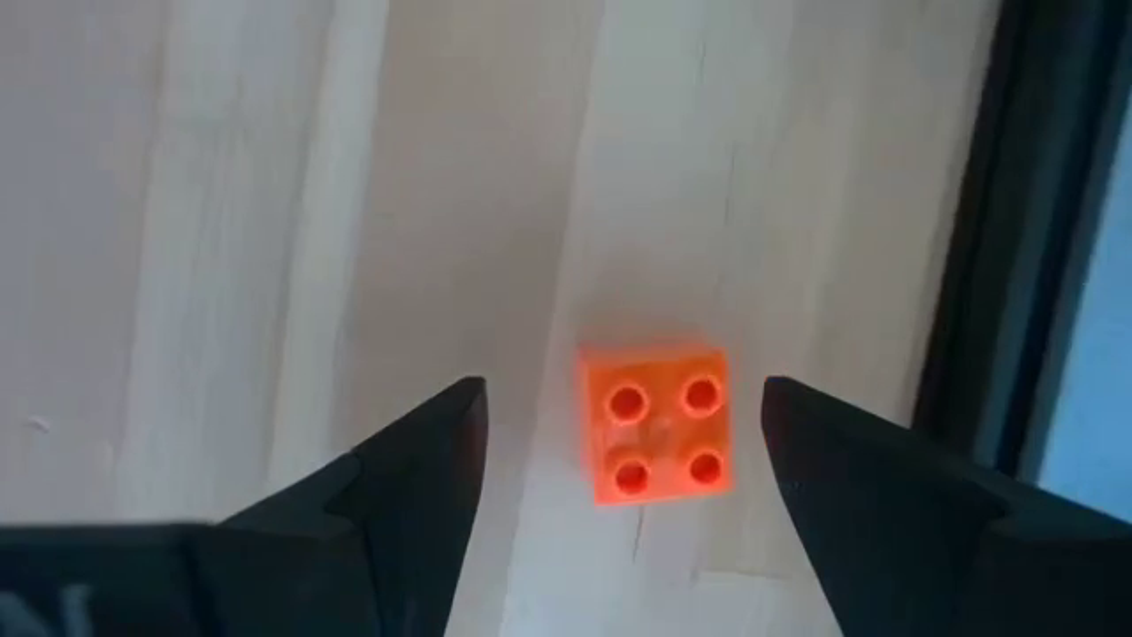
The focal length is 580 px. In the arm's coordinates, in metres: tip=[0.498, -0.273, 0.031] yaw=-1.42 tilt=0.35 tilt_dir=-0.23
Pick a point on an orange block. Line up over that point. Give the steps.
Orange block: pixel (655, 390)
Spot straight below the gripper: (604, 401)
Gap right in the image: about 0.010 m
Gap up in the image: about 0.002 m
Image right, in the arm's axes = (cos(yaw), sin(yaw)) = (cos(-1.42), sin(-1.42)) = (0.150, -0.989)
Image up, in the arm's axes = (-sin(yaw), cos(yaw)) = (0.989, 0.150)
Move = gap right * image right + gap up * image up = 0.010 * (0.150, -0.989) + 0.002 * (0.989, 0.150) = (0.003, -0.010) m
Target = tip + move = (0.498, -0.273) + (0.003, -0.010) = (0.501, -0.283) m
Distance to move = sqrt(0.003^2 + (-0.010)^2) = 0.010 m
Lined up before moving (within 0.02 m)? 0.010 < 0.02, so yes
